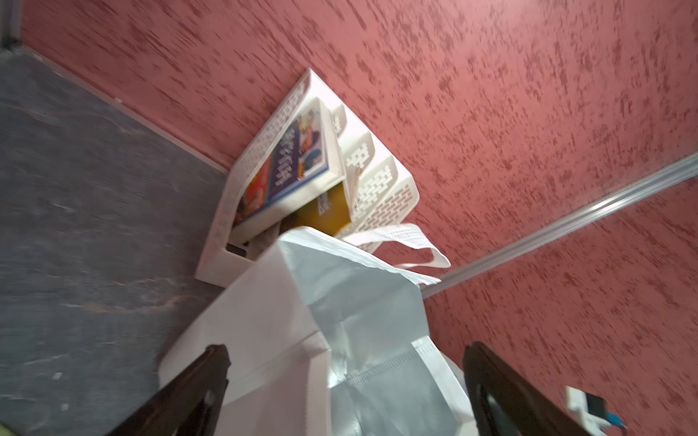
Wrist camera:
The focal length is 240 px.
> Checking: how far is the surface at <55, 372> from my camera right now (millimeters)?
241 mm or so.
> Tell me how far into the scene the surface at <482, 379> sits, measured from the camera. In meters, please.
That's 0.083 m.
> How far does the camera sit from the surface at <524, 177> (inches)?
It's roughly 25.2 in from the lens.
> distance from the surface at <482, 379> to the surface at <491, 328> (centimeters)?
Looks like 89.4 cm.
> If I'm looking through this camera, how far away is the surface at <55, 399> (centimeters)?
Maybe 23.4 cm.
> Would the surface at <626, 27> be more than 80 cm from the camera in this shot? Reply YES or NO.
NO
